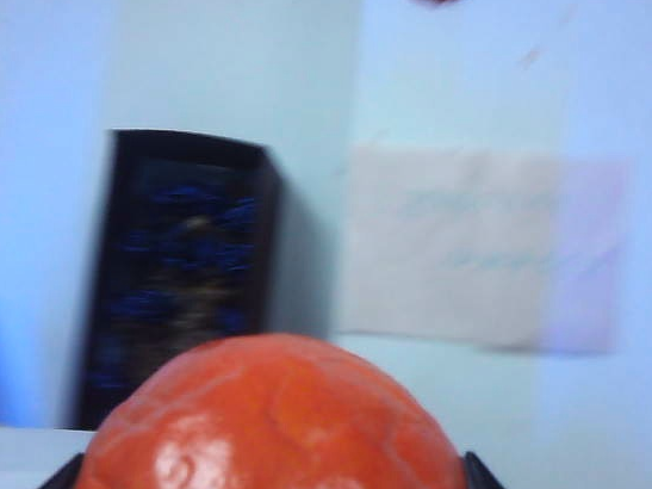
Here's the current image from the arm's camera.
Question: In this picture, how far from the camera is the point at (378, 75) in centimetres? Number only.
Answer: 59.8

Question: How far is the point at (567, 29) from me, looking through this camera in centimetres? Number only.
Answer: 57.8

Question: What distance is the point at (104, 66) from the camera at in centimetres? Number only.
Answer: 82.2

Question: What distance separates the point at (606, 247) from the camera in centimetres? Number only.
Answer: 56.8

